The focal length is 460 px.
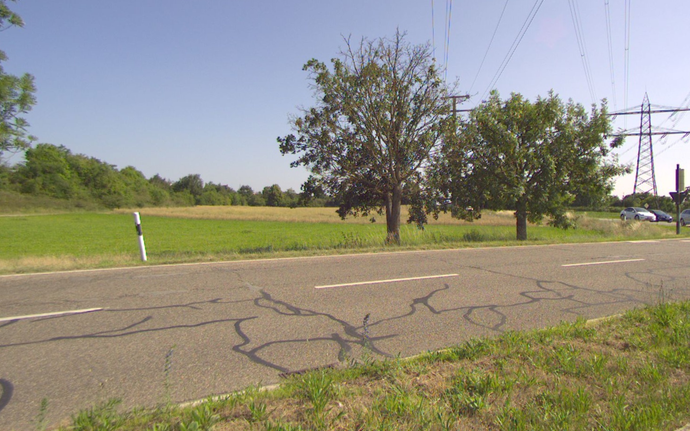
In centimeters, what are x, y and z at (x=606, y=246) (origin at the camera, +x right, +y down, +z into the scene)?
(773, 86, 1346)

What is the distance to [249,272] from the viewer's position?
848cm

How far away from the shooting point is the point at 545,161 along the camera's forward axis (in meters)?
16.6

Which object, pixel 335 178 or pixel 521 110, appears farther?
pixel 521 110

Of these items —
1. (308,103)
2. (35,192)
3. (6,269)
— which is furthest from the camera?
(35,192)

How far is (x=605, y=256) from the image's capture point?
11.0 metres

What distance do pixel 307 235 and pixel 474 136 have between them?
1109 centimetres

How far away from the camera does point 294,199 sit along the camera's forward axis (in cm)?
1551

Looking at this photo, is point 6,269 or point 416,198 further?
point 416,198

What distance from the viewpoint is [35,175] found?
6327 cm

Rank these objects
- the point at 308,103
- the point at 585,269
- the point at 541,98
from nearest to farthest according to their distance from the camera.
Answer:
the point at 585,269 → the point at 308,103 → the point at 541,98

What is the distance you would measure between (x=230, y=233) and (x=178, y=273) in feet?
62.7

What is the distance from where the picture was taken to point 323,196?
14069 millimetres

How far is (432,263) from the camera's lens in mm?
9788

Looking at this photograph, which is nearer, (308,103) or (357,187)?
(308,103)

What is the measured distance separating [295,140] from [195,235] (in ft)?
35.3

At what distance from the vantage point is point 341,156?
1681cm

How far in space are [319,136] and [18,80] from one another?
8.91 meters

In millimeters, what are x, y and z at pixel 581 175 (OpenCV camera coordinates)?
(9871, -1602, 18945)

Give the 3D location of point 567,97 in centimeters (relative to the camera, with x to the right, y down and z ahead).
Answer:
(846, -434, 1717)

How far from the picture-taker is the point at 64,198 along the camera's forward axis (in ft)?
214

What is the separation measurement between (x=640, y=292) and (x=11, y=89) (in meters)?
13.4

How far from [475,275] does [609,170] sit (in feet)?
43.1
